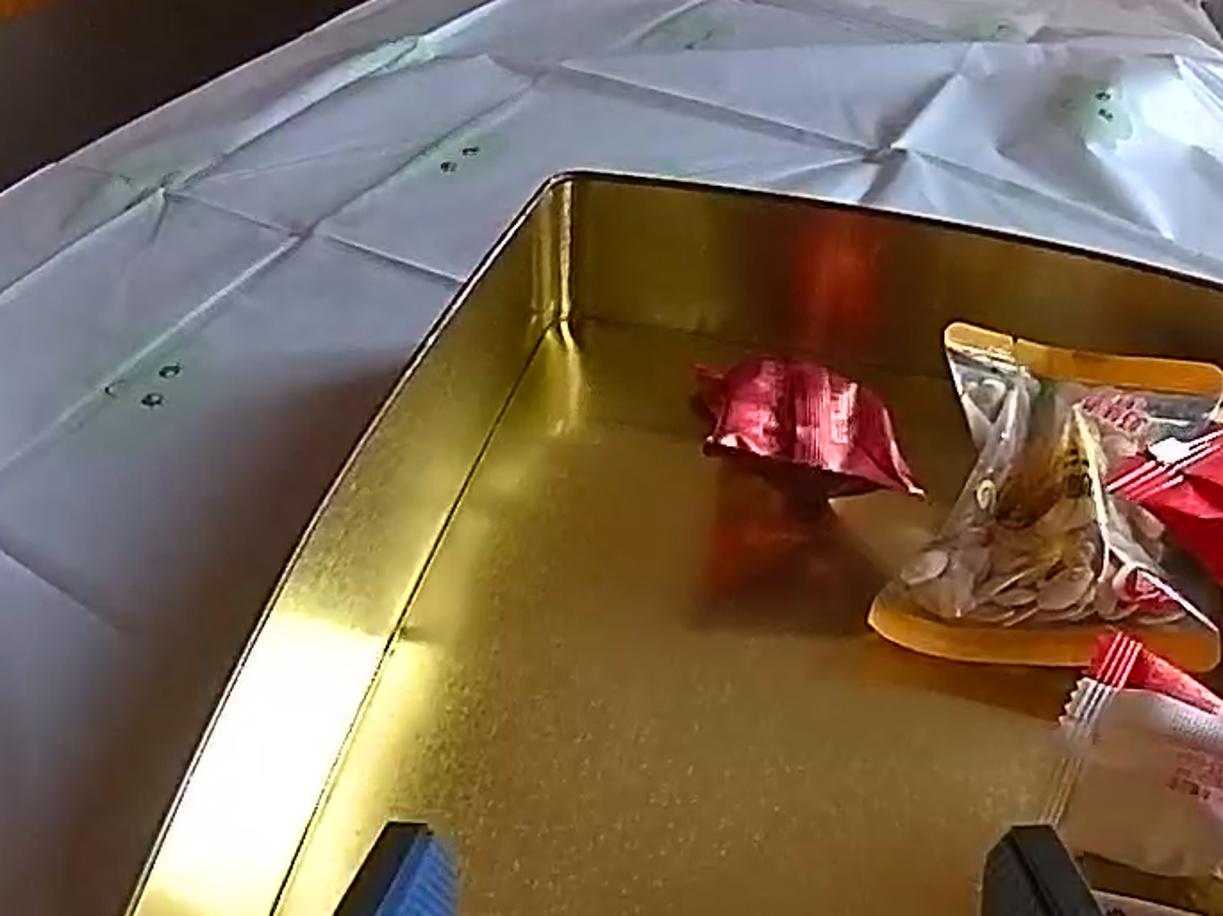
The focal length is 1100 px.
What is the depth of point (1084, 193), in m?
0.42
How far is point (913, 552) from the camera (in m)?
0.27
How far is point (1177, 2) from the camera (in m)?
0.74
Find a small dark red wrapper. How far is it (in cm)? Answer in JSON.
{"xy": [786, 418], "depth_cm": 26.6}
